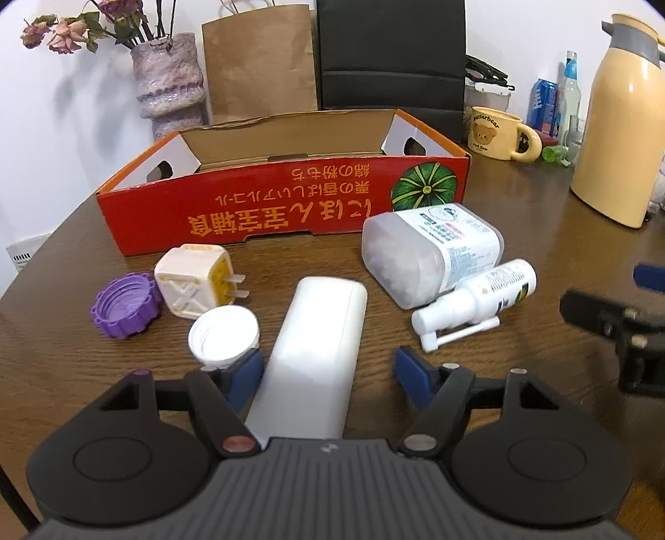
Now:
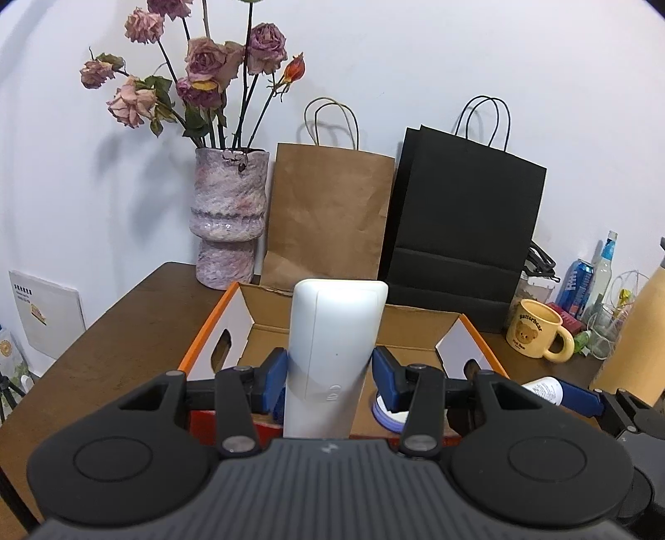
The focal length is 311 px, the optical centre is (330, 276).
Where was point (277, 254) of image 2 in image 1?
[222, 114]
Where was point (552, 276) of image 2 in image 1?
[504, 84]
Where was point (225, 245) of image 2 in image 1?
[171, 117]
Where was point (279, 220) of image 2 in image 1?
[217, 84]
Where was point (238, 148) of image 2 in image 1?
[163, 35]
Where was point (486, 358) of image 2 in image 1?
[420, 130]
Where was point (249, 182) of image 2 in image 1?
[179, 58]
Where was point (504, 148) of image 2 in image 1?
out of view
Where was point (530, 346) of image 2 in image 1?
[492, 146]
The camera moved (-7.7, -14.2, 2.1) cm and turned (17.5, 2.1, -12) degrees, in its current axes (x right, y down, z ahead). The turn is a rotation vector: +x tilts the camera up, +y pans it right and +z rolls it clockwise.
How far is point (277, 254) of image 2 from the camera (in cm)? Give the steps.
In image 1: (222, 114)
Lens distortion: too large to triangulate
Depth ≈ 55.8 cm
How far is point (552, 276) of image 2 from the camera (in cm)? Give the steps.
In image 1: (504, 84)
Lens distortion: too large to triangulate
Depth ≈ 51.1 cm
